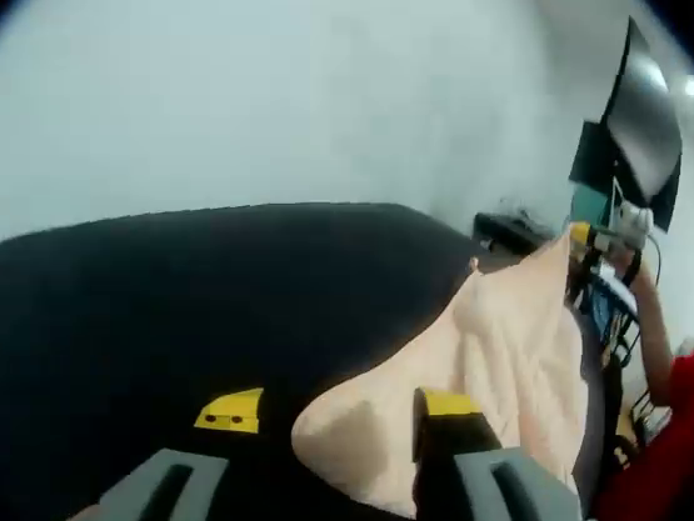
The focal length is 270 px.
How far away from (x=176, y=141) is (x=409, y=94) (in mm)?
572

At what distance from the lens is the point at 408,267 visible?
1.268ft

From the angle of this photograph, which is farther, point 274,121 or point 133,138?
point 274,121

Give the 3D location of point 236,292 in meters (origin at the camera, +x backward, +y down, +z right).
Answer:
(-0.236, 0.030, -0.105)

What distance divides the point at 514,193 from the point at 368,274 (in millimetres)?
1492

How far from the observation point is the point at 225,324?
195mm

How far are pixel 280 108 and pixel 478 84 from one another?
2.529 feet

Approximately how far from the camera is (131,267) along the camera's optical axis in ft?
0.718

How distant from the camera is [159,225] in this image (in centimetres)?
32.3

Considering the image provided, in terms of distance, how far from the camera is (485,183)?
1093 millimetres

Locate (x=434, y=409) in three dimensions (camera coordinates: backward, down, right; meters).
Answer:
(-0.081, 0.053, 0.032)

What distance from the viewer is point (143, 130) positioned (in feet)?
0.957

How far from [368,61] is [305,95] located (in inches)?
7.23

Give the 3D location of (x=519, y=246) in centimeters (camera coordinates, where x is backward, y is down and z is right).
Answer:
(-117.7, -8.6, 90.5)

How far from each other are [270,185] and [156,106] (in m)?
0.284

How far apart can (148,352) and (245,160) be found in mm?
402

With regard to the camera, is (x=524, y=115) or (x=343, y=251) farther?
(x=524, y=115)

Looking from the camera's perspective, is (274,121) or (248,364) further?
(274,121)

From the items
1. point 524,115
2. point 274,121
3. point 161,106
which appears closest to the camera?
point 161,106

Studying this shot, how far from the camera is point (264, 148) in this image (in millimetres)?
459

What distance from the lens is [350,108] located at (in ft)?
1.725

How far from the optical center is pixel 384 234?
0.498 meters

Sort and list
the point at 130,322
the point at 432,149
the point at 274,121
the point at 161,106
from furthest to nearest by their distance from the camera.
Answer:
the point at 432,149 → the point at 274,121 → the point at 161,106 → the point at 130,322
